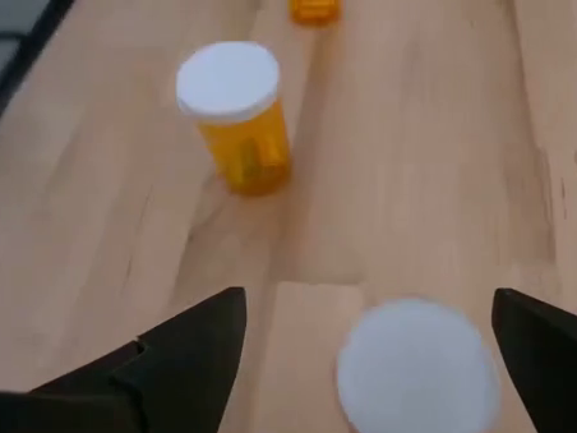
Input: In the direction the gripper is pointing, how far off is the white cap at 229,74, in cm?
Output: The white cap at 229,74: 8.9 cm.
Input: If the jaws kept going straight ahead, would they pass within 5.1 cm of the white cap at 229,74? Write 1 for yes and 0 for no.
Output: 0
